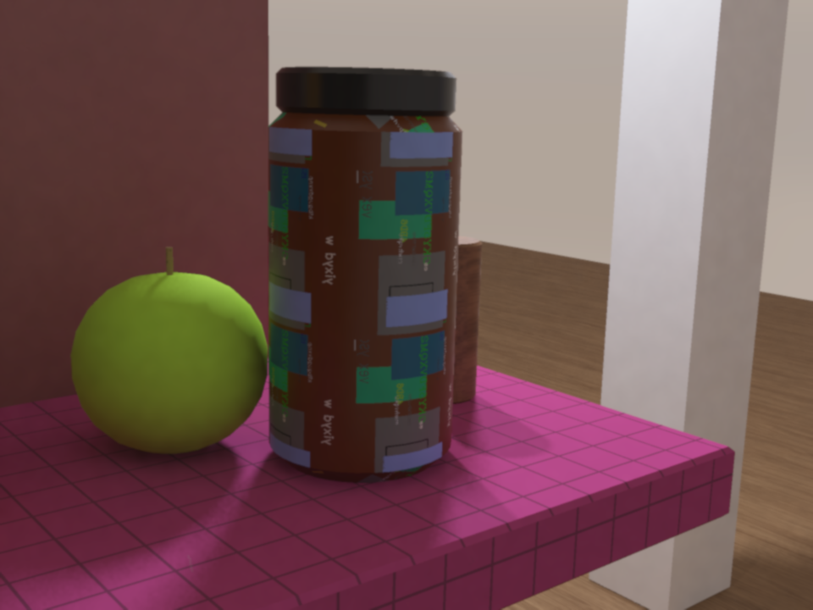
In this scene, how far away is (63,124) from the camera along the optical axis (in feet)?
1.35

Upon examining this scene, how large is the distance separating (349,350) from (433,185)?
62 mm

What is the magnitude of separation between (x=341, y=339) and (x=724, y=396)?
5.289 ft

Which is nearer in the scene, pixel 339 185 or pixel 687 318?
pixel 339 185

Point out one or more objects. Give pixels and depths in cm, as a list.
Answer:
- jar (362, 270): 32.2 cm

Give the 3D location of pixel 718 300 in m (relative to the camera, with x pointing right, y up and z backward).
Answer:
(0.555, 0.008, -1.744)

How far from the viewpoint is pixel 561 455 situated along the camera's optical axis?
37.5 centimetres

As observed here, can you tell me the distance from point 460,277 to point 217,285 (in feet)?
0.37

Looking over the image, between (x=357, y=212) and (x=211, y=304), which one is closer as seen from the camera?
(x=357, y=212)

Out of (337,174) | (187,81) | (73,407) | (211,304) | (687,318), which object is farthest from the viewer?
(687,318)

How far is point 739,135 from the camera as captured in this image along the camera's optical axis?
169.6 centimetres

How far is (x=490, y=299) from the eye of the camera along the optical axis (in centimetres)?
476.5

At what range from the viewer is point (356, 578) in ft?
0.90

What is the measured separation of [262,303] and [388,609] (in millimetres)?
239

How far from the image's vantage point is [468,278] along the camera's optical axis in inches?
16.73

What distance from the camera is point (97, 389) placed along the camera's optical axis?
33.9 cm

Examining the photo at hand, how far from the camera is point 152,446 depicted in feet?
1.14

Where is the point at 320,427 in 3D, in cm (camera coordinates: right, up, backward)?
(-2.9, -4.2, -33.5)
